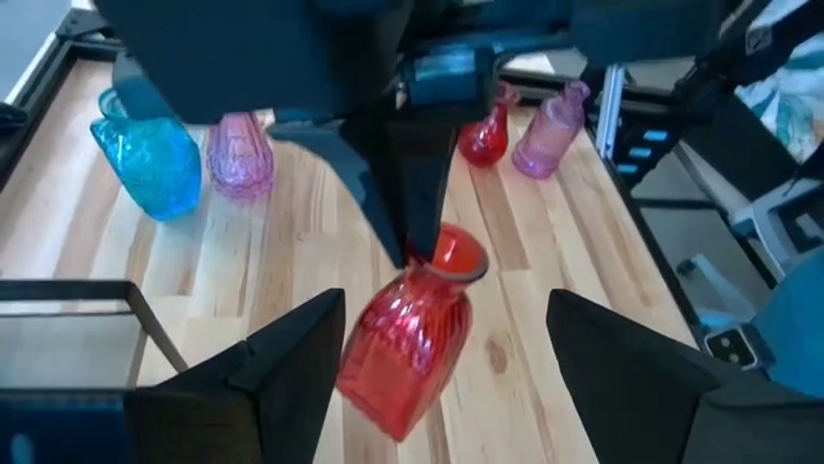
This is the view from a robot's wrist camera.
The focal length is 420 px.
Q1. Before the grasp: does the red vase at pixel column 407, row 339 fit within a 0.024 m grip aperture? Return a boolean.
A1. False

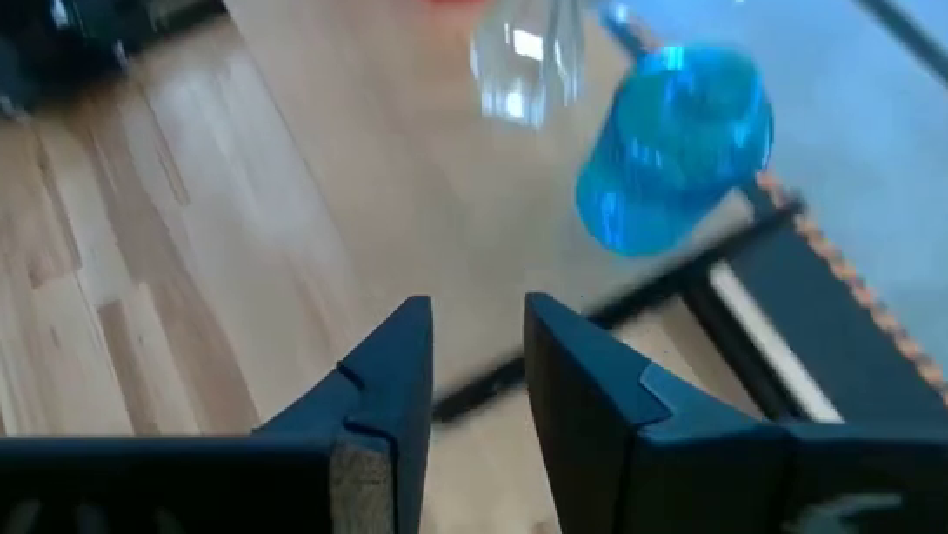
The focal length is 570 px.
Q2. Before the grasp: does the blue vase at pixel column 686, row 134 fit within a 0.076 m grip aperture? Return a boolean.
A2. True

